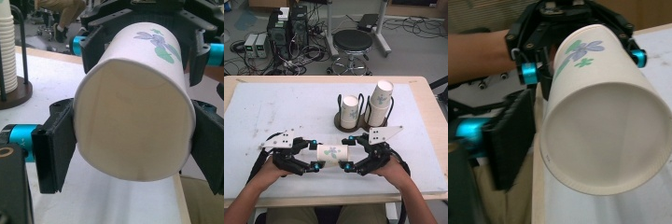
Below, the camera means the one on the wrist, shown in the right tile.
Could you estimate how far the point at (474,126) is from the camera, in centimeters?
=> approx. 7.3 centimeters
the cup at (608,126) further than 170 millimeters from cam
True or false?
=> false
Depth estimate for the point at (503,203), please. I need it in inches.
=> approx. 13.5 inches
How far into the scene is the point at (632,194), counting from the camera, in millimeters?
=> approx. 192 millimeters
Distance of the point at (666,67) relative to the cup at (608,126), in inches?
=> approx. 13.8 inches
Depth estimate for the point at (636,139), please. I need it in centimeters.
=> approx. 7.5 centimeters
